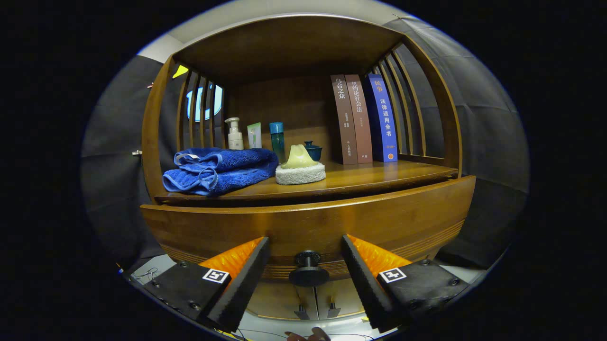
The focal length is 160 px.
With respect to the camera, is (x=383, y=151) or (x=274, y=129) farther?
(x=274, y=129)

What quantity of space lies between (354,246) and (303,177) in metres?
0.12

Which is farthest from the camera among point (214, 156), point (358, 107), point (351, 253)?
point (358, 107)

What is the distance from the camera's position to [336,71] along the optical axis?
421 millimetres

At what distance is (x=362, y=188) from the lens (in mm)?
165

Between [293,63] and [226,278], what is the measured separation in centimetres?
55.0

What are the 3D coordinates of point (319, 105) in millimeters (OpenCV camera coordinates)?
(43, -277, 471)

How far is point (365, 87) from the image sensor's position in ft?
1.03

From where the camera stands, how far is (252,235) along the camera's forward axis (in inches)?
5.23

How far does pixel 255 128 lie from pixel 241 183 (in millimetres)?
266

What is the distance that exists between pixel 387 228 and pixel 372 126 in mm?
304

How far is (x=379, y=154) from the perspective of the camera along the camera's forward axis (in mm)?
348

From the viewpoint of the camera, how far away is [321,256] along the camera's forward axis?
0.14 meters

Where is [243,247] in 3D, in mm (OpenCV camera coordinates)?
(-53, 69, 111)

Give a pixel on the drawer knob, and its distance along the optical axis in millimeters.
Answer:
(308, 271), 101 millimeters

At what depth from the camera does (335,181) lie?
0.20m

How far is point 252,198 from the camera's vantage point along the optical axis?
0.17 m

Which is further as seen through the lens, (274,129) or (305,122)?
(305,122)
